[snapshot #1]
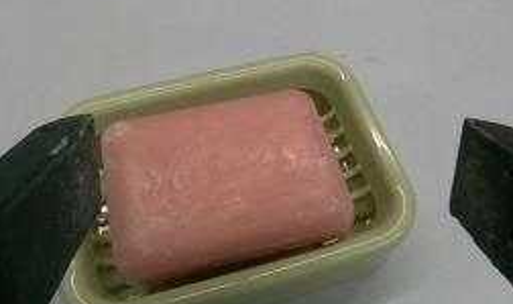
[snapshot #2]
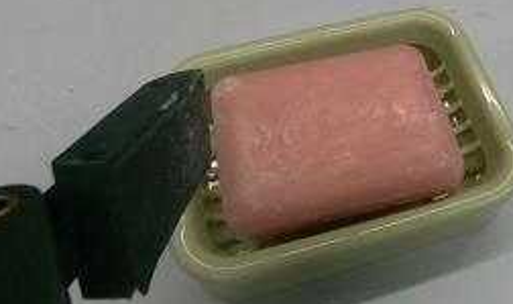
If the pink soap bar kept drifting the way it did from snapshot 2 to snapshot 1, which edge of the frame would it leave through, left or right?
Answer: left
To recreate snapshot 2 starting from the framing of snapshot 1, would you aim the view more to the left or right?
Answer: left
